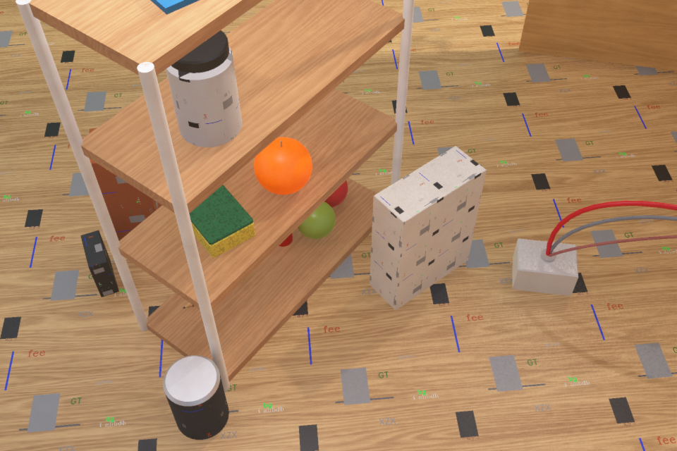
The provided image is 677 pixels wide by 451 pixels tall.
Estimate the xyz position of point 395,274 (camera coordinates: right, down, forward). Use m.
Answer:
(0.084, 0.072, 1.130)

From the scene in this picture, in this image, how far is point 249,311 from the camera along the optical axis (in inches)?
46.39

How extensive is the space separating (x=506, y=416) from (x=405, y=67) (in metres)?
0.510

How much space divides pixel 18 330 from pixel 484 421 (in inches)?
27.89

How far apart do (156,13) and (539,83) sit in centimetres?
100.2

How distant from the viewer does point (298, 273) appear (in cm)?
122.4

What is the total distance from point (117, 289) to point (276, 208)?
1.081 feet

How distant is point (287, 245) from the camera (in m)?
1.259

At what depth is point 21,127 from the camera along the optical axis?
1.465 metres

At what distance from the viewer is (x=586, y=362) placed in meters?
1.136

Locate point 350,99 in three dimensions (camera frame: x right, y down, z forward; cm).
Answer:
(1.9, -19.8, 120.6)

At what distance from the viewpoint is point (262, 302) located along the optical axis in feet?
3.898

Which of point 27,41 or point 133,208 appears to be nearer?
point 133,208

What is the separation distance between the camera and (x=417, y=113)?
1483mm

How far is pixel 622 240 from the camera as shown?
1.138m

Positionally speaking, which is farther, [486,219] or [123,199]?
[486,219]

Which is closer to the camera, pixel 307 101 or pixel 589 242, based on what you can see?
pixel 307 101
